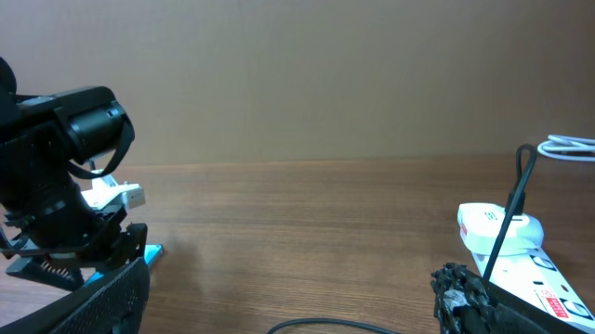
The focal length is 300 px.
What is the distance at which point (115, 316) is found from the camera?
7.8 cm

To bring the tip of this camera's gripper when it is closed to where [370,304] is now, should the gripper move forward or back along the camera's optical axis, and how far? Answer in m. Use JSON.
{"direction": "forward", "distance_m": 0.204}

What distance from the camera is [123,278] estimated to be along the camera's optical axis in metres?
0.080

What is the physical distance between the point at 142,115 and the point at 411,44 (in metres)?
0.574

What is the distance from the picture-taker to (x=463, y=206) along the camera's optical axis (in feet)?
1.260

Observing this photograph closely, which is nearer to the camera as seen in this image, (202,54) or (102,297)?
(102,297)

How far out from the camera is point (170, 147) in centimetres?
70.1

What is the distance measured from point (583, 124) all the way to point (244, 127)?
0.622 m

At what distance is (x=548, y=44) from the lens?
479 millimetres

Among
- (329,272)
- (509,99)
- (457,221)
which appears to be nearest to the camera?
(329,272)

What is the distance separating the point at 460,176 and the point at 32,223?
0.568 metres

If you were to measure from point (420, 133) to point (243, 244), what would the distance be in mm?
395

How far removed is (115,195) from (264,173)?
0.301m

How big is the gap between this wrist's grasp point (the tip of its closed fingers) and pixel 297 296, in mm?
247

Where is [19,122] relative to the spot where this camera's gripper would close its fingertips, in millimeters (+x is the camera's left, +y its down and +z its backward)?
(217, -69, -141)

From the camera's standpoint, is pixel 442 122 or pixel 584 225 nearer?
pixel 584 225

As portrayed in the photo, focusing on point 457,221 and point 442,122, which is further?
point 442,122

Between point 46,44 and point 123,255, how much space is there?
24.11 inches

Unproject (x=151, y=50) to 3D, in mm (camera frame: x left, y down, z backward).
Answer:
(290, -234, -605)

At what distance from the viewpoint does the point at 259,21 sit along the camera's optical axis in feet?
1.784

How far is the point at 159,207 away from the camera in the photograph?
532mm

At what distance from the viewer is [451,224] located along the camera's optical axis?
0.396 metres

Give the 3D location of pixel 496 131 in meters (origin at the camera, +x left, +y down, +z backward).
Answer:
(-0.374, -0.065, -0.553)

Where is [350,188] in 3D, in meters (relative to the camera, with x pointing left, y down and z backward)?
(-0.094, 0.039, -0.512)

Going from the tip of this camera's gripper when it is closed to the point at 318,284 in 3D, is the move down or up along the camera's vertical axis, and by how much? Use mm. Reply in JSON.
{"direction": "down", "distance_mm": 95}

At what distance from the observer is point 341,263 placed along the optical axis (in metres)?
0.356

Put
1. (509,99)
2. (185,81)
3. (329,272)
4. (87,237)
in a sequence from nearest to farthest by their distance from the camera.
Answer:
(87,237) < (329,272) < (509,99) < (185,81)
